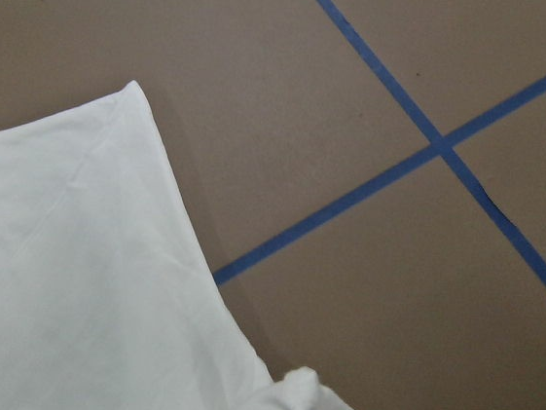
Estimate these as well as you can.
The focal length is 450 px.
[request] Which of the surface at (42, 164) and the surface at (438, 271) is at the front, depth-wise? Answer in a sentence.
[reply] Of the surface at (438, 271) and the surface at (42, 164), the one nearer the lens is the surface at (438, 271).
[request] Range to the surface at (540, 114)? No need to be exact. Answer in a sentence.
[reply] The camera sees the surface at (540, 114) at a depth of 32 cm.
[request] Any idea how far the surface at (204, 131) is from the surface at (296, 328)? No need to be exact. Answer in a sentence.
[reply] The surface at (296, 328) lies at a distance from the surface at (204, 131) of about 16 cm.
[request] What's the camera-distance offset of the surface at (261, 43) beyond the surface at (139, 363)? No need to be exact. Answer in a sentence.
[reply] Taking the surface at (139, 363) as the reference, the surface at (261, 43) is farther away by 8 cm.
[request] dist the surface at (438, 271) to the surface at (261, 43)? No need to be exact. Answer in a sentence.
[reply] Going straight from the surface at (438, 271) to the surface at (261, 43) covers 23 cm.
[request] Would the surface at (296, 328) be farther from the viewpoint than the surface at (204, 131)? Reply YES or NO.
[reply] NO
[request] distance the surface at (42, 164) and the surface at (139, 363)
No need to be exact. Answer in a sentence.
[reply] The surface at (42, 164) and the surface at (139, 363) are 18 cm apart.
